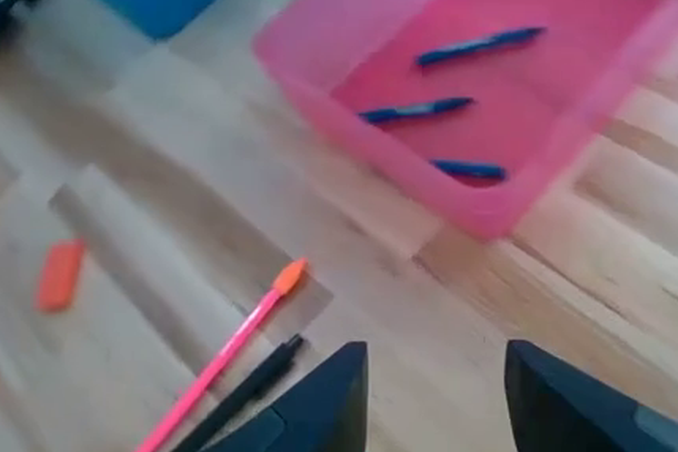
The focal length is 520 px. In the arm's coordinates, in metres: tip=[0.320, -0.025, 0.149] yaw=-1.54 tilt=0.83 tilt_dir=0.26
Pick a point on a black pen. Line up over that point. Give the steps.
Black pen: pixel (277, 365)
Going straight down, the gripper lands at: (494, 450)
Offset right in the image ~ -0.116 m
Offset up in the image ~ 0.047 m
Image right, in the arm's axes = (cos(yaw), sin(yaw)) = (cos(-1.54), sin(-1.54)) = (0.031, -1.000)
Image up, in the arm's axes = (-sin(yaw), cos(yaw)) = (1.000, 0.031)
Move = offset right * image right + offset up * image up = -0.116 * (0.031, -1.000) + 0.047 * (1.000, 0.031) = (0.043, 0.117) m
Goal = tip + move = (0.320, -0.025) + (0.043, 0.117) = (0.363, 0.092) m
Length of the move = sqrt(0.043**2 + 0.117**2) = 0.125 m
Lined up to begin with (within 0.02 m)? 0.125 >= 0.02, so no
